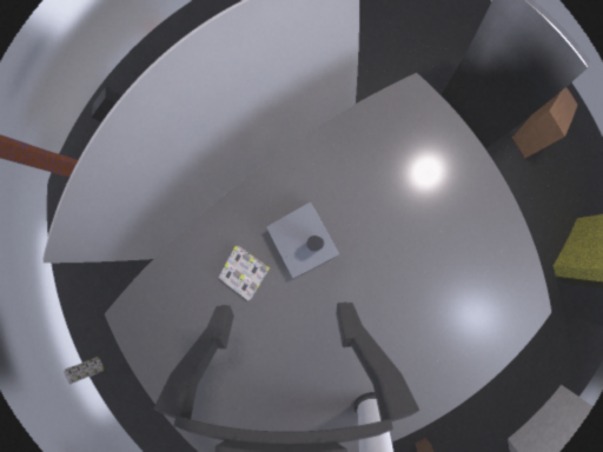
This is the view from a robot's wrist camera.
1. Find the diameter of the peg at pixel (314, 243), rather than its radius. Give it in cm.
3.1cm.
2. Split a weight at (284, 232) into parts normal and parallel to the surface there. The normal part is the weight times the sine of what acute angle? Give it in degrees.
90°.
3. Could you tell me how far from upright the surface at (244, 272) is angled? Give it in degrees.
90°.
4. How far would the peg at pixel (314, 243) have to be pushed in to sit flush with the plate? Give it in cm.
5.0cm.
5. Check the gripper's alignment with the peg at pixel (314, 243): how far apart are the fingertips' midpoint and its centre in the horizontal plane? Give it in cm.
4.6cm.
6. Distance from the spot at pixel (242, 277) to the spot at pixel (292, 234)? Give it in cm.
16.7cm.
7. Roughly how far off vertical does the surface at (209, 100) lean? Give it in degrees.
0°.
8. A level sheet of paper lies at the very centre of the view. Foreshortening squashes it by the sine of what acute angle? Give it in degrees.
79°.
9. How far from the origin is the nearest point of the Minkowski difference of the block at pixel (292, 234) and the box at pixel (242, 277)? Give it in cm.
4.8cm.
